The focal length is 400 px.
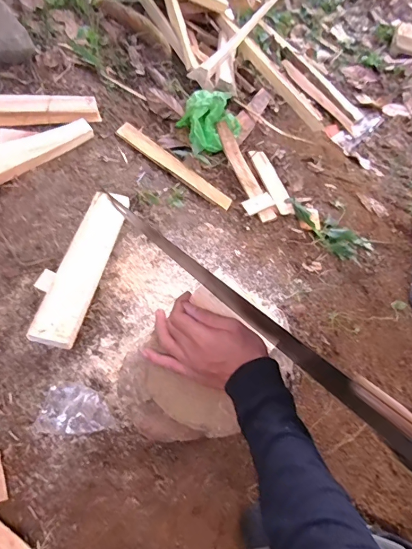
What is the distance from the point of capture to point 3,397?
613mm

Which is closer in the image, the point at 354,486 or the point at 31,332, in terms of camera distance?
the point at 31,332

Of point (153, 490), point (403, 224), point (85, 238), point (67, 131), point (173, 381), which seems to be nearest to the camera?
point (173, 381)

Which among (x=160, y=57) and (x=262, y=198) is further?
(x=160, y=57)

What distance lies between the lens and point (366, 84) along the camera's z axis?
4.954ft

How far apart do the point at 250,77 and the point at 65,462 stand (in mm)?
1132

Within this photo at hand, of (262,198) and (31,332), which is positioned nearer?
(31,332)

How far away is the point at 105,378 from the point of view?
61.7 centimetres

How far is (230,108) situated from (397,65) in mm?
877

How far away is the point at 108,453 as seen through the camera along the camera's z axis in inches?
23.03

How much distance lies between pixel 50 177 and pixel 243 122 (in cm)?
55.2

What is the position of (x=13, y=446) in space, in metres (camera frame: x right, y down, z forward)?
(-0.291, 0.260, 0.591)

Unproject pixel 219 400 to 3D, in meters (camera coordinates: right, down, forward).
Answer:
(0.016, 0.155, 0.491)

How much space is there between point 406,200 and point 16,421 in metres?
1.061

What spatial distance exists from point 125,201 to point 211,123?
0.423 m

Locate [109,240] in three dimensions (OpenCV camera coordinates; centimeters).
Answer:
(-16.9, -5.9, 68.7)

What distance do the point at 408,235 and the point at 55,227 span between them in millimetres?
858

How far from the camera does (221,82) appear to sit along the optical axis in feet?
3.468

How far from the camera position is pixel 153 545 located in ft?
1.822

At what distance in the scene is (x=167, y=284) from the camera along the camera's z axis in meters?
0.685

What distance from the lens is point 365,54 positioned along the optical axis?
1.572 metres

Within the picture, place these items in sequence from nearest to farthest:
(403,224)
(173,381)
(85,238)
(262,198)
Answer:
1. (173,381)
2. (85,238)
3. (262,198)
4. (403,224)

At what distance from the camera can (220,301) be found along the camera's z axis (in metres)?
0.494
